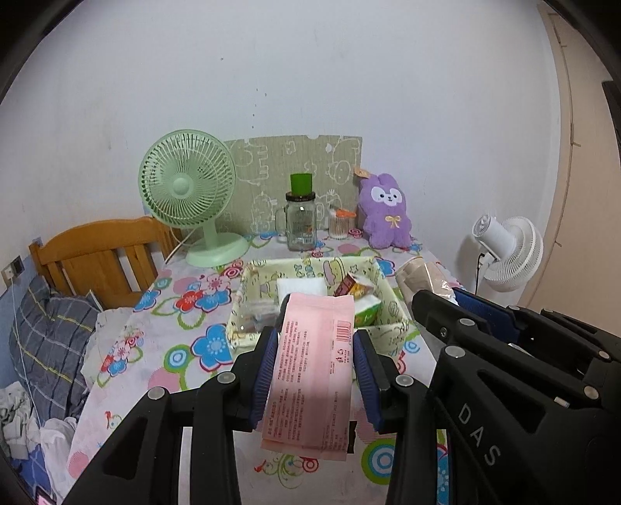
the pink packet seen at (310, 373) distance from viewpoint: 107 millimeters.
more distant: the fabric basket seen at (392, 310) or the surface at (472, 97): The surface at (472, 97).
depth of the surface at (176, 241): 641 millimeters.
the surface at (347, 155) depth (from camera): 619 millimeters.
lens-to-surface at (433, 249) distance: 809 millimeters.
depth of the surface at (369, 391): 79 millimeters.
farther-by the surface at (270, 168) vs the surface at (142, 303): 205 millimeters.
